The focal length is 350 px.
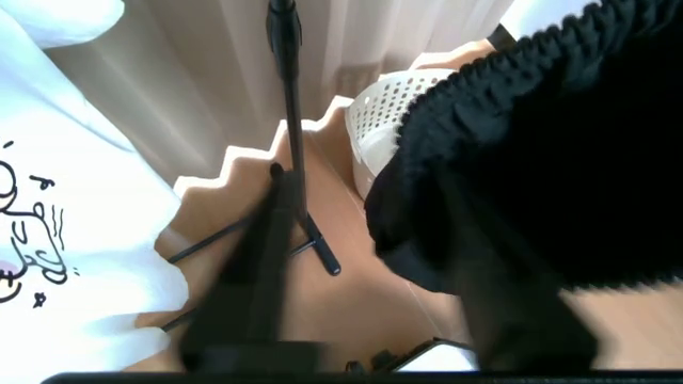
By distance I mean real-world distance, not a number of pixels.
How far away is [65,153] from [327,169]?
2.568 feet

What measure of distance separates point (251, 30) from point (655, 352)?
138.1 centimetres

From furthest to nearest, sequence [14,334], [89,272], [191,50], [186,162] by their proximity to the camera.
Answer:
[186,162] → [191,50] → [89,272] → [14,334]

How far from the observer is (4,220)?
1.197ft

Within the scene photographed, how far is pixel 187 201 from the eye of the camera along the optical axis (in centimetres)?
108.1

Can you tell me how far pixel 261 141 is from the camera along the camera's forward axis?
1.046 metres

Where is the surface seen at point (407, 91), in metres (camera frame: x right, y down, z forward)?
(0.188, -0.273, 0.953)

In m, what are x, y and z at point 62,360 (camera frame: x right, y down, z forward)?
(-0.323, 0.200, 0.395)

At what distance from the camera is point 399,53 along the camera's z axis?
3.827 ft

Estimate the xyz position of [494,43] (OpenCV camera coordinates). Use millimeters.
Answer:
(634, -596, 1394)

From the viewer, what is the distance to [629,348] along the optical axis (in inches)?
38.75

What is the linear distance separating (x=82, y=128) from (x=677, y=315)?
1547mm

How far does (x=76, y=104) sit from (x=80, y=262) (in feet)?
0.686

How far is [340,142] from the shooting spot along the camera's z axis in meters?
1.195

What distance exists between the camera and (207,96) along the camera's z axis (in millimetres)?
823

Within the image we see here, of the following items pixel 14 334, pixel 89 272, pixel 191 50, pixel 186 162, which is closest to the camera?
pixel 14 334

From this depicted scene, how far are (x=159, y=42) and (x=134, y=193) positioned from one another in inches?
11.09

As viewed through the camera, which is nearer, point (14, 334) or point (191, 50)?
point (14, 334)

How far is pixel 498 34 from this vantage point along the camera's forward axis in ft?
4.437

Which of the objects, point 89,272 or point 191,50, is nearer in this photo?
point 89,272

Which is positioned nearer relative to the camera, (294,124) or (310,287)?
(294,124)

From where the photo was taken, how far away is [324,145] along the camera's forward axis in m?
1.185

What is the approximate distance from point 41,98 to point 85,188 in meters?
0.141
